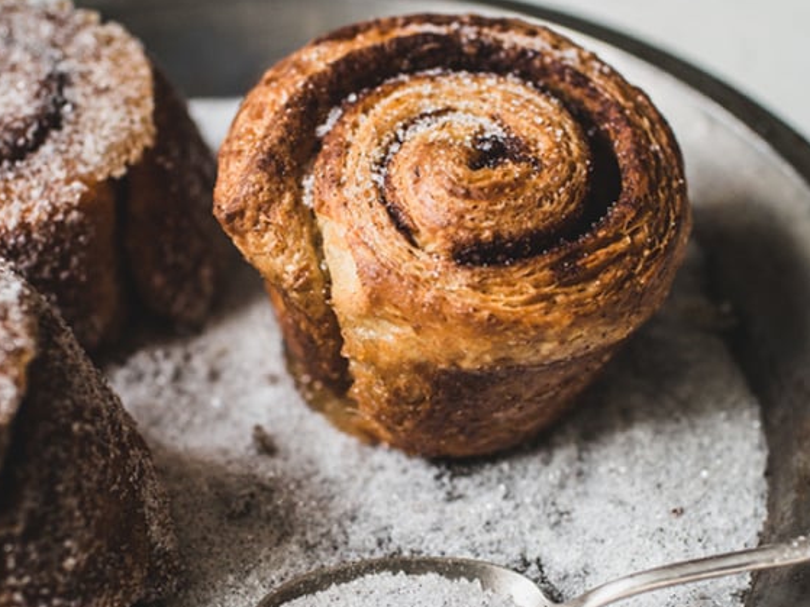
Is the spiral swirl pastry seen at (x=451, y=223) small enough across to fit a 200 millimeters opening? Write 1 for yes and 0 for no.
1
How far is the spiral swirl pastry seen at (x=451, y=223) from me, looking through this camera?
33.0 centimeters or so.
